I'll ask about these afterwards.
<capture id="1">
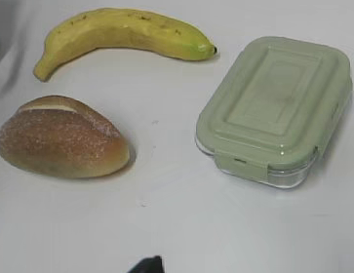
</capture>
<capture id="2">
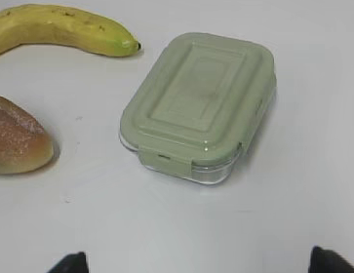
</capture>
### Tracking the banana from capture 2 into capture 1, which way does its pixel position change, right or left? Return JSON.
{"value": "right"}

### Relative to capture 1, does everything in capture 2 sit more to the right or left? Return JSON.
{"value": "left"}

